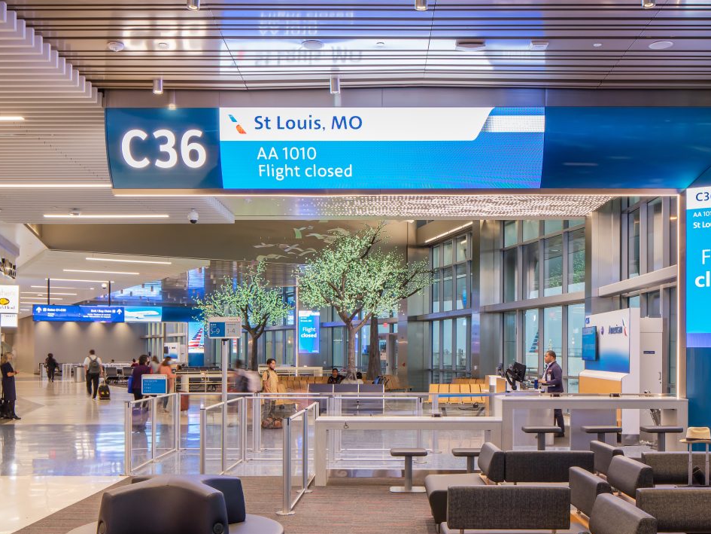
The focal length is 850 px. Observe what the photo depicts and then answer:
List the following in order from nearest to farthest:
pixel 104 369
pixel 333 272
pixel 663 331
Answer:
pixel 663 331 → pixel 333 272 → pixel 104 369

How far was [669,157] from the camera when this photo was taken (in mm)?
8748

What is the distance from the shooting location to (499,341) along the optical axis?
2245cm

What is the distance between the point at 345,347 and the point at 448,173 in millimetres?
25622

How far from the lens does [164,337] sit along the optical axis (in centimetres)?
4679

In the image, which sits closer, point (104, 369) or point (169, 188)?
point (169, 188)

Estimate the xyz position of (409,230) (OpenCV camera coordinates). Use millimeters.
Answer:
(1740, -1150, 27096)

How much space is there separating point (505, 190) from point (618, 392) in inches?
208

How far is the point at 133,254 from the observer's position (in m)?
21.1

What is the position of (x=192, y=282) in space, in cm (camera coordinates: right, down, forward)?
(-585, 55, 3074)

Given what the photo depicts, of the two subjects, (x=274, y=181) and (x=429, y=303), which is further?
(x=429, y=303)

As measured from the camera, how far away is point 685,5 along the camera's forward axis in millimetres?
6642

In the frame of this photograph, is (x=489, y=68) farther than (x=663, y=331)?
No

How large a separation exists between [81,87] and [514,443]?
6.18 meters

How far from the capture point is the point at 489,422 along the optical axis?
8.96 m

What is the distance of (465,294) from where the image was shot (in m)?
24.3

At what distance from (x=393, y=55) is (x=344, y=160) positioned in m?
1.23

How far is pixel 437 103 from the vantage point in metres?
8.79

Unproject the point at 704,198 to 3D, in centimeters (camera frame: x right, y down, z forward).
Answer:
(373, -73, 897)

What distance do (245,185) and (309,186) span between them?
64cm

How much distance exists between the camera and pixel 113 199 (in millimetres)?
13668

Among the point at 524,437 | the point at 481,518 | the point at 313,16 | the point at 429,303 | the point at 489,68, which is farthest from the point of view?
the point at 429,303

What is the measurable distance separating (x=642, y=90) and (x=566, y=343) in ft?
35.3
